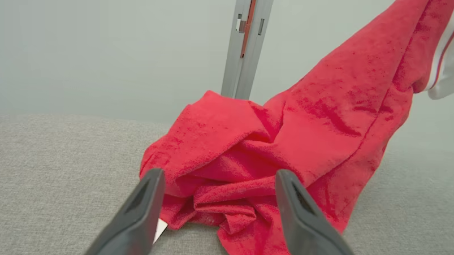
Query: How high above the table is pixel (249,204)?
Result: Its height is 3.3 cm.
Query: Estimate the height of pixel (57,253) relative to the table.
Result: It's 0.0 cm up.
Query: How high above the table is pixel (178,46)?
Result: It's 3.8 cm up.
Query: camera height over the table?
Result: It's 17.9 cm up.
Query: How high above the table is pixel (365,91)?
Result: Its height is 11.7 cm.
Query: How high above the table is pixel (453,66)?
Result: It's 14.7 cm up.
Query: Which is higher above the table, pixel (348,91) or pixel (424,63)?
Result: It's pixel (424,63).
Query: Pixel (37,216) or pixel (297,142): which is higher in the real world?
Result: Pixel (297,142) is higher.
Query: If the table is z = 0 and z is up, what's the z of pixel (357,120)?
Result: Its height is 9.6 cm.
